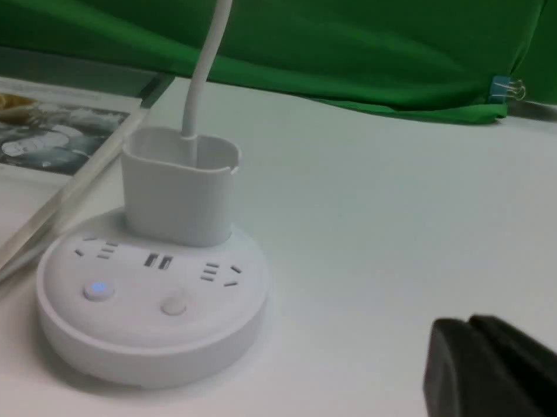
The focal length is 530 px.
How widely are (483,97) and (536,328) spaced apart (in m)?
0.36

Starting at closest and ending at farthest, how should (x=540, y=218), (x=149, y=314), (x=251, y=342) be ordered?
1. (x=149, y=314)
2. (x=251, y=342)
3. (x=540, y=218)

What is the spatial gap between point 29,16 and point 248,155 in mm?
340

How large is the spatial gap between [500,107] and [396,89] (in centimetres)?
12.1

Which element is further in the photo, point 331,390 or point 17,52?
point 17,52

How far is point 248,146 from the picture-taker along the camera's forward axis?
1.733ft

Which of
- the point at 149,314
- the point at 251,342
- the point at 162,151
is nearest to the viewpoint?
the point at 149,314

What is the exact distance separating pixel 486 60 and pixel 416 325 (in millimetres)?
392

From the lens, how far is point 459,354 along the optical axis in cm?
9.3

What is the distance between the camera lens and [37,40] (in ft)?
2.13

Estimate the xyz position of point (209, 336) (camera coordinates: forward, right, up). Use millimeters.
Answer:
(276, -36, -67)

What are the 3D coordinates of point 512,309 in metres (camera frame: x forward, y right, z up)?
(0.367, 0.161, -0.069)

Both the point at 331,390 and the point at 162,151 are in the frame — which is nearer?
the point at 331,390

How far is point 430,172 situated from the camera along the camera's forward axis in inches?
20.68

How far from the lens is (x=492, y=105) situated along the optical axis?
0.63 meters

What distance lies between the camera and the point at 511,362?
8.9 cm

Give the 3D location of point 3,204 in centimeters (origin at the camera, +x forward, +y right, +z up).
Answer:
(32.9, -17.0, 0.2)

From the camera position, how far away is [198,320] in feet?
0.92

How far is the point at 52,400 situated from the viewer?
0.861 feet

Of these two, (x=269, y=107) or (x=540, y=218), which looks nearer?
(x=540, y=218)

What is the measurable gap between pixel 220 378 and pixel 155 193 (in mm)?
113

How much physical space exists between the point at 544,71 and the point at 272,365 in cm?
50.9

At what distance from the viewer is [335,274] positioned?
37.8 cm
